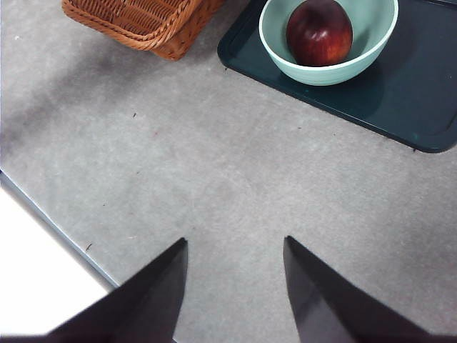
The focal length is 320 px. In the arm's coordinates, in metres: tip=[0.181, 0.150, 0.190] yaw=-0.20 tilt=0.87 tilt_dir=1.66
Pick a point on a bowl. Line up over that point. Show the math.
Bowl: at (275, 39)
Going straight down, the gripper lands at: (298, 291)
Error right in the picture ≈ 0.004 m
Error up in the picture ≈ 0.229 m
Picture right, in the arm's axes = (cos(yaw), sin(yaw)) = (cos(-0.20), sin(-0.20)) = (0.980, -0.199)
Picture up, in the arm's axes = (-sin(yaw), cos(yaw)) = (0.199, 0.980)
Move = error right × picture right + error up × picture up = 0.004 × (0.980, -0.199) + 0.229 × (0.199, 0.980) = (0.049, 0.224) m
New position = tip + move = (0.181, 0.150) + (0.049, 0.224) = (0.230, 0.374) m
Distance to move = √(0.049² + 0.224²) = 0.229 m
Lined up before moving (within 0.02 m)? 0.229 ≥ 0.02, so no
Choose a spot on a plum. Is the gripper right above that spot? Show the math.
Plum: at (319, 32)
Going straight down, the gripper lands at: (298, 291)
Error right in the picture ≈ 0.045 m
Error up in the picture ≈ 0.208 m
Picture right, in the arm's axes = (cos(yaw), sin(yaw)) = (cos(-0.20), sin(-0.20)) = (0.980, -0.199)
Picture up, in the arm's axes = (-sin(yaw), cos(yaw)) = (0.199, 0.980)
Move = error right × picture right + error up × picture up = 0.045 × (0.980, -0.199) + 0.208 × (0.199, 0.980) = (0.085, 0.195) m
New position = tip + move = (0.181, 0.150) + (0.085, 0.195) = (0.266, 0.345) m
Distance to move = √(0.085² + 0.195²) = 0.213 m
Lined up (within 0.02 m)? 0.213 ≥ 0.02, so no
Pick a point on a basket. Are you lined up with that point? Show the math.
Basket: at (143, 21)
Going straight down, the gripper lands at: (298, 291)
Error right in the picture ≈ -0.172 m
Error up in the picture ≈ 0.340 m
Picture right, in the arm's axes = (cos(yaw), sin(yaw)) = (cos(-0.20), sin(-0.20)) = (0.980, -0.199)
Picture up, in the arm's axes = (-sin(yaw), cos(yaw)) = (0.199, 0.980)
Move = error right × picture right + error up × picture up = -0.172 × (0.980, -0.199) + 0.340 × (0.199, 0.980) = (-0.101, 0.367) m
New position = tip + move = (0.181, 0.150) + (-0.101, 0.367) = (0.080, 0.517) m
Distance to move = √((-0.101)² + 0.367²) = 0.381 m
Lined up (within 0.02 m)? 0.381 ≥ 0.02, so no
